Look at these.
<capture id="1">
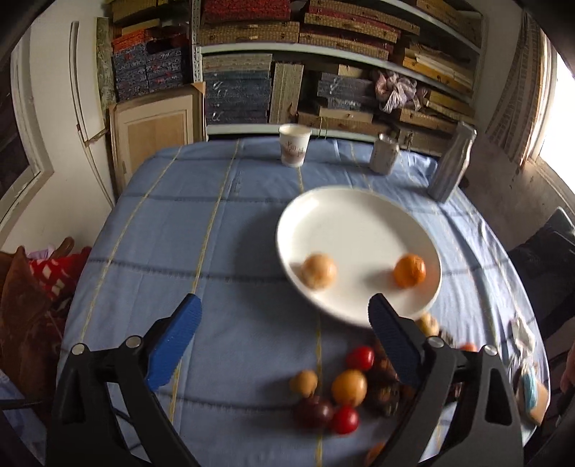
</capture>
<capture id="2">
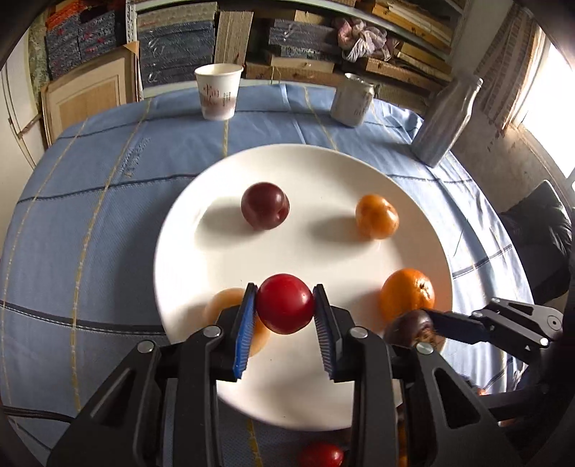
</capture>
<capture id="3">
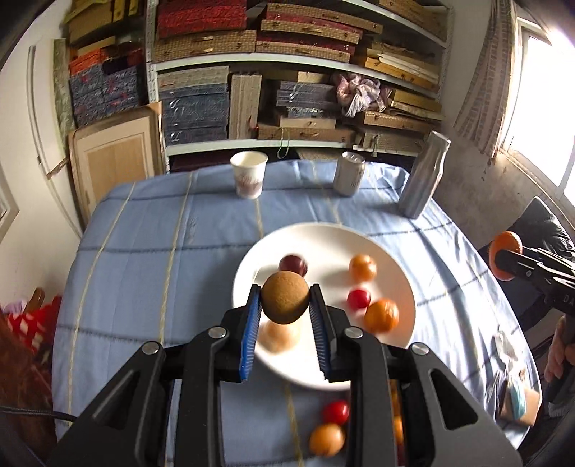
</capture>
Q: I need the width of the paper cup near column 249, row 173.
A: 2.5 in
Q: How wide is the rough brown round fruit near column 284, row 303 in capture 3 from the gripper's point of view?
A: 1.0 in
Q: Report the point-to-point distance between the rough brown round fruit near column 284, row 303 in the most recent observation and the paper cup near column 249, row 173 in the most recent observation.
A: 13.7 in
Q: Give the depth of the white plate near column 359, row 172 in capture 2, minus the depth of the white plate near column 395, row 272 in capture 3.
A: -3.3 in
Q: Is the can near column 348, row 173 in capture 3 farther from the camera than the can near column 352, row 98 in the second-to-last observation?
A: yes
